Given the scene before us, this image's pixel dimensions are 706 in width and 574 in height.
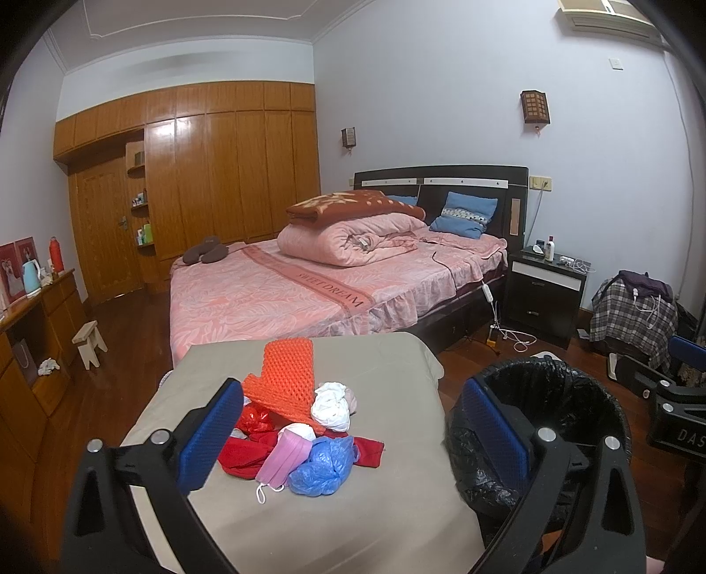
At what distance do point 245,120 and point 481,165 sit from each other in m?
2.74

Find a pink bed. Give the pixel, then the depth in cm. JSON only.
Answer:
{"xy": [308, 287], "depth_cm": 110.2}

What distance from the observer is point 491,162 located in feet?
5.28

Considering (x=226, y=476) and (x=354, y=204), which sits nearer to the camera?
(x=226, y=476)

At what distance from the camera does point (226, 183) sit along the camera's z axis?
2.77 metres

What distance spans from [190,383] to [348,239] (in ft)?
3.38

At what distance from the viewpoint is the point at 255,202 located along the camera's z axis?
3064mm

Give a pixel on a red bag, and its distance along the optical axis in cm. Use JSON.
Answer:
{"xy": [253, 417], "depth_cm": 32.9}

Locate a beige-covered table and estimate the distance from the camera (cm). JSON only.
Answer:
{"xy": [362, 499], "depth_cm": 26.7}

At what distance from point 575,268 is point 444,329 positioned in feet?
2.78

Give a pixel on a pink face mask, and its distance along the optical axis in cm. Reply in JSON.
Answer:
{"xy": [282, 457], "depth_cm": 27.7}

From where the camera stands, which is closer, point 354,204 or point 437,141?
point 354,204

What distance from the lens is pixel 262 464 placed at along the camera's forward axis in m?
0.28

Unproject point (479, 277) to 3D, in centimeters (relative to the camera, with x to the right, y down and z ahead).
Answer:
(71.9, -13.7, 141.6)

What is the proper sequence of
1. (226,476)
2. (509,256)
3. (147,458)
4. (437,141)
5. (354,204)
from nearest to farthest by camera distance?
(147,458), (226,476), (354,204), (509,256), (437,141)

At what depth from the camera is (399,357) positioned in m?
0.55

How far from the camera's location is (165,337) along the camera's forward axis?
1.77m

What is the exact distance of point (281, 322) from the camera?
85.2 cm

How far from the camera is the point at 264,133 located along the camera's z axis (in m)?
2.81

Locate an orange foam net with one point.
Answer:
(284, 375)

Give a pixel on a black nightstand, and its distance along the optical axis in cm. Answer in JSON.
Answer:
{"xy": [545, 291], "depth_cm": 125.6}

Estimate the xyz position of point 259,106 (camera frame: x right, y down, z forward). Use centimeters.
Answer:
(-117.7, -246.4, 262.0)

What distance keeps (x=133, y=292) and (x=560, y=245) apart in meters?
4.58
